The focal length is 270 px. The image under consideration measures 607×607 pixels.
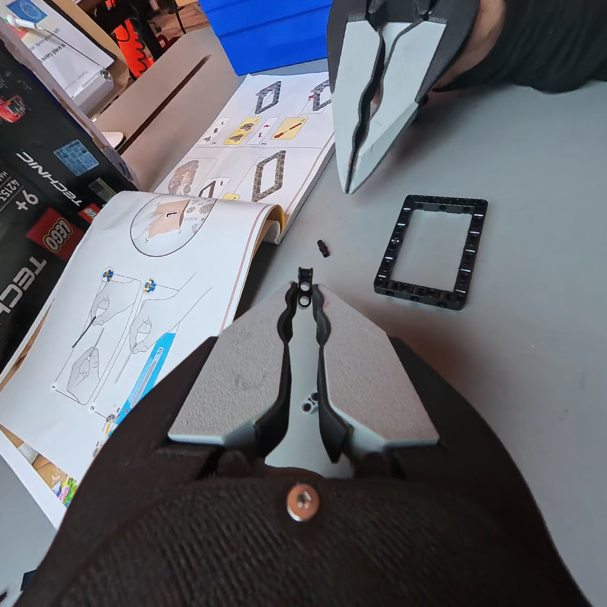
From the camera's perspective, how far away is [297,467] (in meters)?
0.149

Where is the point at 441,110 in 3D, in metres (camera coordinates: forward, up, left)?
(0.266, 0.184, -0.133)

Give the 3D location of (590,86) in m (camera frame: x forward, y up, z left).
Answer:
(0.230, 0.180, -0.238)

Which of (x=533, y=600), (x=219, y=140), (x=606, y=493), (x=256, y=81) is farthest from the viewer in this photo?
(x=256, y=81)

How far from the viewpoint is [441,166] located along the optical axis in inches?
9.11

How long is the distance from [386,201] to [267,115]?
8.66 inches

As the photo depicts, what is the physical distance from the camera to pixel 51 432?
204 mm

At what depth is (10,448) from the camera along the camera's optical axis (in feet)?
0.681

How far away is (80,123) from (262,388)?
0.344 m

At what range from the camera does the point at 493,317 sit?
161 millimetres

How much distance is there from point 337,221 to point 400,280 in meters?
0.079

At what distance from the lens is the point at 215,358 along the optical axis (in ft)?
0.283

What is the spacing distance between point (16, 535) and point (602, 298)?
0.381m

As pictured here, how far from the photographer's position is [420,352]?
0.532ft

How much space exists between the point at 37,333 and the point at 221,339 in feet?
0.873

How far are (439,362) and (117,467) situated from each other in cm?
15.4

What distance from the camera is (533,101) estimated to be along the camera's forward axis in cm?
23.9

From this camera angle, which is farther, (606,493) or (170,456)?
(606,493)

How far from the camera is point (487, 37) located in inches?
7.58

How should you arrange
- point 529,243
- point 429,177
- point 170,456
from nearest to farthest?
point 170,456 < point 529,243 < point 429,177

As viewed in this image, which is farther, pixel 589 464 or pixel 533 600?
pixel 589 464

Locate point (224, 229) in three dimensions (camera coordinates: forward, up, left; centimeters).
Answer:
(21.4, 5.7, 6.1)

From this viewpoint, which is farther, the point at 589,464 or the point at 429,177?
the point at 429,177
